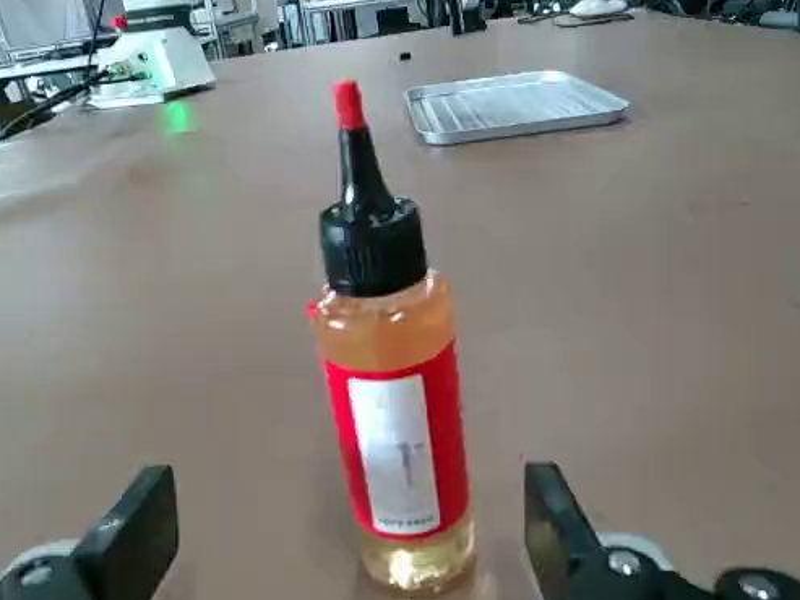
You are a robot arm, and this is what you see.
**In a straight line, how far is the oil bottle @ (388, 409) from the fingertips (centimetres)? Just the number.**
2.6

